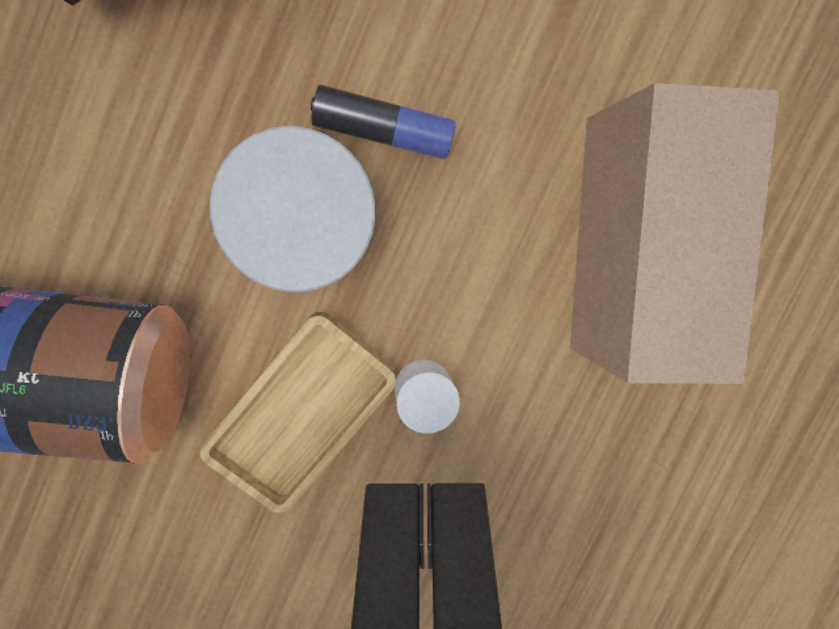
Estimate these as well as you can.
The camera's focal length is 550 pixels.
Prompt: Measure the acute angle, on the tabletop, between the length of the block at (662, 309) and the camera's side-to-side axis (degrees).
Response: 88 degrees

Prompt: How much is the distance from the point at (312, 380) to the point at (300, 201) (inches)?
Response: 3 inches

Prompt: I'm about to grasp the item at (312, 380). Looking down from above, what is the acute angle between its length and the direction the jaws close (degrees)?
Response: 49 degrees

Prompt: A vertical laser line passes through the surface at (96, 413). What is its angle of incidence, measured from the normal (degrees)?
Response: 5 degrees

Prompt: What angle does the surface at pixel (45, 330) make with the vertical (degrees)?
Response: 45 degrees

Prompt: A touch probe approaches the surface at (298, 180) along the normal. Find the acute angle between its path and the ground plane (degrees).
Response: 90 degrees

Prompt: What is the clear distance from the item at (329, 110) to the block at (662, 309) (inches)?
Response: 2 inches

